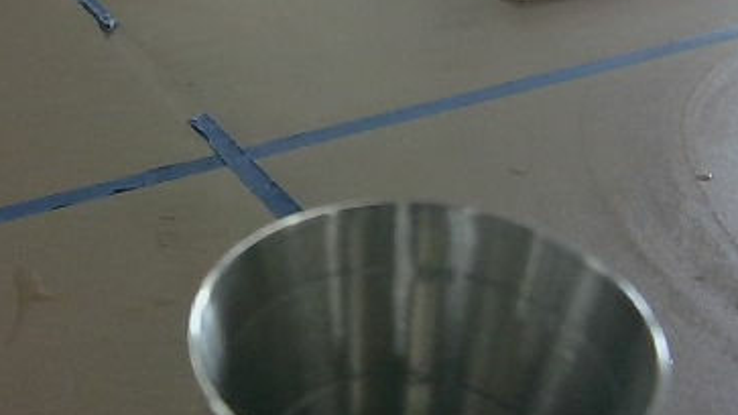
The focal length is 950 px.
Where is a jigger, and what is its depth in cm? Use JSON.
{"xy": [425, 375], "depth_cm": 15.2}
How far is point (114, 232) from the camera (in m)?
0.32
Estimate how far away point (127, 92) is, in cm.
42.3
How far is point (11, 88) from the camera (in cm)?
42.9
